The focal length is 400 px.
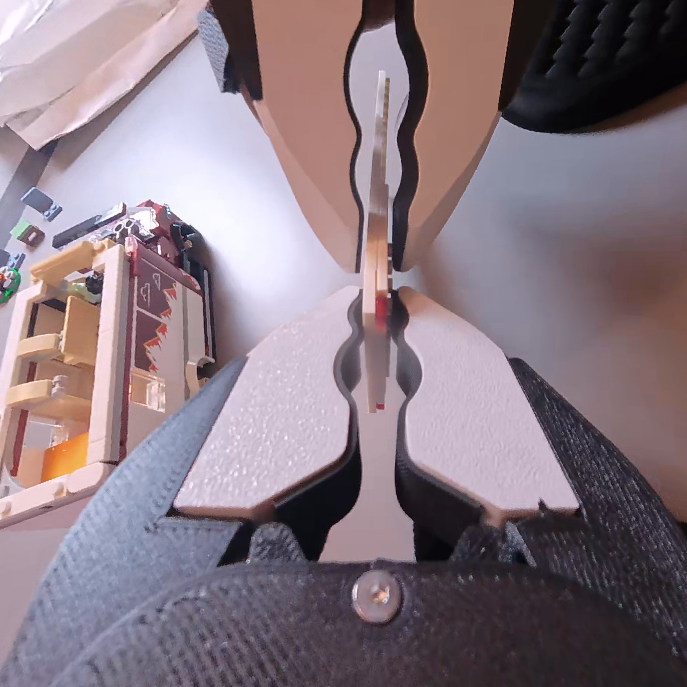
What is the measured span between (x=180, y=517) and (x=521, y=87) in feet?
0.827

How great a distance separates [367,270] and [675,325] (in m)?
0.137

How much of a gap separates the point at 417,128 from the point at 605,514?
0.099 meters

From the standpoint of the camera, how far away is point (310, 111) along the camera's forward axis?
10.2 cm

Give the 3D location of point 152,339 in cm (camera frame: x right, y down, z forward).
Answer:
(-8.9, -0.3, 20.2)

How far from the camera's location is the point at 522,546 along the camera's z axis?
59mm

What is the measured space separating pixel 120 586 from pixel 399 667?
0.038 metres

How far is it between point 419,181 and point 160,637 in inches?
4.35

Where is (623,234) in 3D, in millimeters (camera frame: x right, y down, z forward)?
(132, -52, 175)

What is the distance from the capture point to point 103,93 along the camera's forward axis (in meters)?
0.402

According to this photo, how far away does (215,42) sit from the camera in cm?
12.3

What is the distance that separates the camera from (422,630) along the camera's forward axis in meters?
0.048

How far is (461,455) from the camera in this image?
0.072 metres

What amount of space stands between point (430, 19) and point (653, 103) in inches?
7.02

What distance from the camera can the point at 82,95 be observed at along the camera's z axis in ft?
1.314

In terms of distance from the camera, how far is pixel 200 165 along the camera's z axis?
1.058 feet

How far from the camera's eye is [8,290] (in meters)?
0.352

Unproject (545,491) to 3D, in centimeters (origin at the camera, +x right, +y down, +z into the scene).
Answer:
(3.4, 2.4, 6.5)
